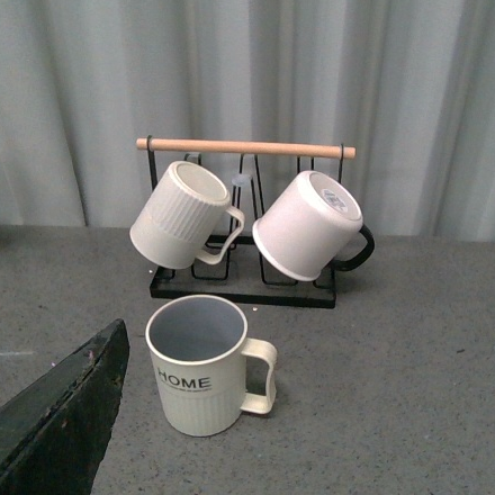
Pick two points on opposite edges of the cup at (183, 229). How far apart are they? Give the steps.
Physical size ≈ 11.5 cm
Edge pixels: (161, 265), (218, 178)
Apparent size = √((218 − 161)² + (265 − 178)²) = 104 px
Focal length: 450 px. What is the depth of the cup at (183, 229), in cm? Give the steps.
Distance = focal length × physical size / apparent size = 450 × 11.5 / 104 = 49.8 cm
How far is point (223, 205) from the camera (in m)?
0.48
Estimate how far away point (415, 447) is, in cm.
38.2
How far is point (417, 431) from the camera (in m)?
0.40
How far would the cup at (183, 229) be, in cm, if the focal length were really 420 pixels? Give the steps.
Distance = focal length × physical size / apparent size = 420 × 11.5 / 104 = 46.4 cm
